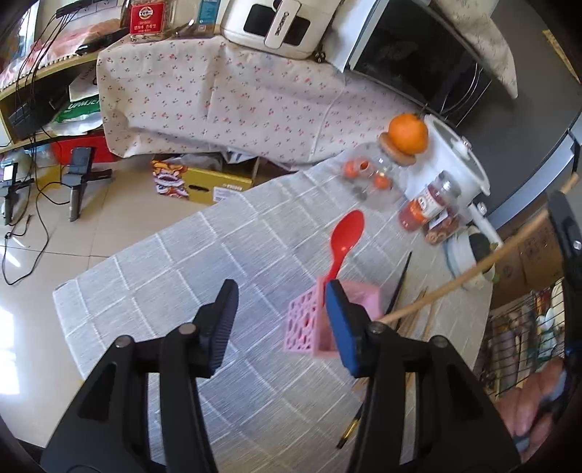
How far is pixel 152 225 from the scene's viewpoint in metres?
0.542

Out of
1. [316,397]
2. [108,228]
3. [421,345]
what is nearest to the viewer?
[421,345]

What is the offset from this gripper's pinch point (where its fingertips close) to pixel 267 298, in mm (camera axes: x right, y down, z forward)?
(-18, 54, 146)

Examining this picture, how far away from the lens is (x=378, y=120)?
1.791ft

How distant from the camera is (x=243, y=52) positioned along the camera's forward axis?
359 millimetres

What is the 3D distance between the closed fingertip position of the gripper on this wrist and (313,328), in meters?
0.077

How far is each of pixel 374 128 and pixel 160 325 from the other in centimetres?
67.4

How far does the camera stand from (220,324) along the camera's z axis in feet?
0.273

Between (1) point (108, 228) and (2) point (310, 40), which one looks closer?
(2) point (310, 40)

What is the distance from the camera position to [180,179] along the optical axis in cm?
52.4

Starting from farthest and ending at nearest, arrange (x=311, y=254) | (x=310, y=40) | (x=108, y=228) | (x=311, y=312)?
(x=108, y=228), (x=310, y=40), (x=311, y=254), (x=311, y=312)

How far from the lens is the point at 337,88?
446mm

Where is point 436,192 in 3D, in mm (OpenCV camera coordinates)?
(291, -69, 341)

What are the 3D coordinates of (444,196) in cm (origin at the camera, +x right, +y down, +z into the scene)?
(30.4, -6.2, 33.3)

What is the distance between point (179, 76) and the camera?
368 mm

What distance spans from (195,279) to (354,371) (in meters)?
0.237

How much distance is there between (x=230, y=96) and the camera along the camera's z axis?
44.1cm

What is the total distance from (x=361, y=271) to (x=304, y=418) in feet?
0.786

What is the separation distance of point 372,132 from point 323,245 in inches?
16.91

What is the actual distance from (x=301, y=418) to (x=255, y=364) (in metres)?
0.100

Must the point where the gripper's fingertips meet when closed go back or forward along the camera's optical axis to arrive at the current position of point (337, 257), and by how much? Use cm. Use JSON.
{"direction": "forward", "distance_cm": 5.2}

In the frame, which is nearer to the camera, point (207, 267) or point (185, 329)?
point (185, 329)

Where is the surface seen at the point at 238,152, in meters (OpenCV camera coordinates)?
(-0.117, -0.210, 0.582)

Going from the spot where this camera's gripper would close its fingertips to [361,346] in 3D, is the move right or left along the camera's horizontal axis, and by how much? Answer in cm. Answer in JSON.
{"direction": "right", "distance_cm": 3.0}

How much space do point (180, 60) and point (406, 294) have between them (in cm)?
64.6

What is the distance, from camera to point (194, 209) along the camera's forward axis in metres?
0.599

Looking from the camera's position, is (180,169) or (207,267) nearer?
(207,267)
